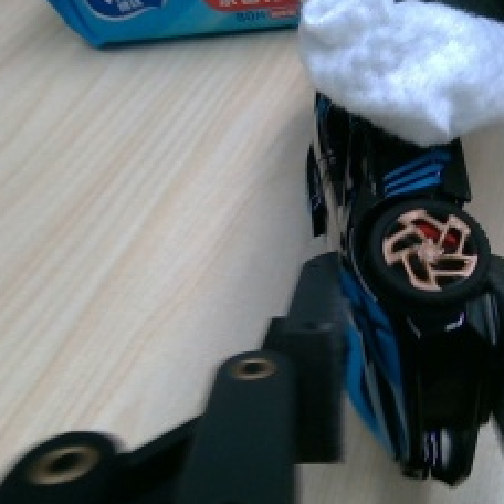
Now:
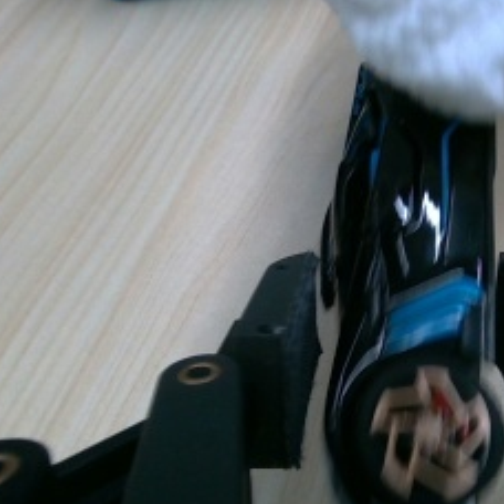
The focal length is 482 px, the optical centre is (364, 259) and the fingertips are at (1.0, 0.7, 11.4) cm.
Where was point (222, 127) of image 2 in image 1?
[189, 170]
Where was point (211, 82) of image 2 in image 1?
[181, 128]
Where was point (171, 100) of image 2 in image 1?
[140, 143]
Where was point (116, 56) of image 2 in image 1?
[89, 100]
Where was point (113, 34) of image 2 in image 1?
[89, 79]
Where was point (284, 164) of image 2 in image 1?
[247, 208]
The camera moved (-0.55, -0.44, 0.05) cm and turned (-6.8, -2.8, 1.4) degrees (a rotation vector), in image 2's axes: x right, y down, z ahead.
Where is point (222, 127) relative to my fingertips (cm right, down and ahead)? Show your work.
Same point in image 1: (189, 170)
Lens distortion: small
Without the rotation = (189, 170) rotated by (6.8, 2.8, -1.4) degrees = (208, 115)
Disparity in x = 208 - 222 = -14 px
Pixels from centre = 208 - 364 = -156 px
Depth = (focal length * move right - pixels from centre * move ahead) / disparity = (482 * (-0.55) - (-156) * 0.05) / (-14) = (-265.1 - (-7.8)) / (-14) = -257.3 / (-14) = 18.4 cm
Right of the camera = (x - centre x) * depth / focal length = (222 - 364) * 18.4 / 482 = -5.4 cm
Down from the camera = (y - centre y) * depth / focal length = (127 - 259) * 18.4 / 482 = -5.0 cm
From the fingertips = (right, down, depth) - fingertips = (-5.4, -5.0, 18.4) - (1.0, 0.7, 11.4) = (-6.4, -5.7, 7.0) cm
Is that point where the fingertips would close? no
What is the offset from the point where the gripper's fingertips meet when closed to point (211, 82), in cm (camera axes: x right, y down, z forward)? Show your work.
Same point in image 1: (181, 128)
Lens distortion: small
Without the rotation = (181, 128) rotated by (6.8, 2.8, -1.4) degrees = (197, 72)
Disparity in x = 197 - 211 = -14 px
Pixels from centre = 197 - 364 = -167 px
Depth = (focal length * move right - pixels from centre * move ahead) / disparity = (482 * (-0.55) - (-167) * 0.05) / (-14) = (-265.1 - (-8.35)) / (-14) = -256.75 / (-14) = 18.3 cm
Right of the camera = (x - centre x) * depth / focal length = (211 - 364) * 18.3 / 482 = -5.8 cm
Down from the camera = (y - centre y) * depth / focal length = (82 - 259) * 18.3 / 482 = -6.7 cm
From the fingertips = (right, down, depth) - fingertips = (-5.8, -6.7, 18.3) - (1.0, 0.7, 11.4) = (-6.8, -7.4, 6.9) cm
Is that point where the fingertips would close? no
